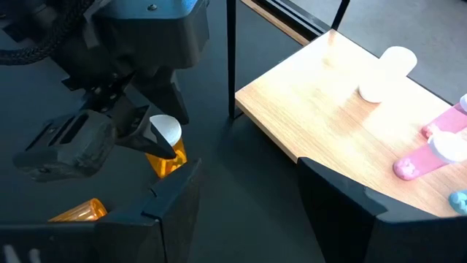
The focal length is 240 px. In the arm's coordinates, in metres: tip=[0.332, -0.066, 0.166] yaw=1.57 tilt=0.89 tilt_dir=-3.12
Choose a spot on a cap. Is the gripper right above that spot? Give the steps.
Cap: pixel (166, 123)
Spot straight below the gripper: (247, 227)
Gap right in the picture ≈ -0.079 m
Gap up in the picture ≈ 0.084 m
Picture right, in the arm's axes = (cos(yaw), sin(yaw)) = (cos(1.57), sin(1.57)) = (0.001, 1.000)
Picture up, in the arm's axes = (-sin(yaw), cos(yaw)) = (-1.000, 0.001)
Move = gap right × picture right + gap up × picture up = -0.079 × (0.001, 1.000) + 0.084 × (-1.000, 0.001) = (-0.084, -0.079) m
Target = tip + move = (0.332, -0.066) + (-0.084, -0.079) = (0.248, -0.145) m
Distance to move = √((-0.084)² + (-0.079)²) = 0.115 m
Lined up (within 0.02 m)? 0.115 ≥ 0.02, so no
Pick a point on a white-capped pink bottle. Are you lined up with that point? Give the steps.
White-capped pink bottle: pixel (449, 121)
Spot straight below the gripper: (247, 227)
Gap right in the picture ≈ 0.207 m
Gap up in the picture ≈ 0.088 m
Picture right, in the arm's axes = (cos(yaw), sin(yaw)) = (cos(1.57), sin(1.57)) = (0.001, 1.000)
Picture up, in the arm's axes = (-sin(yaw), cos(yaw)) = (-1.000, 0.001)
Move = gap right × picture right + gap up × picture up = 0.207 × (0.001, 1.000) + 0.088 × (-1.000, 0.001) = (-0.088, 0.207) m
Target = tip + move = (0.332, -0.066) + (-0.088, 0.207) = (0.244, 0.141) m
Distance to move = √((-0.088)² + 0.207²) = 0.225 m
Lined up (within 0.02 m)? 0.225 ≥ 0.02, so no
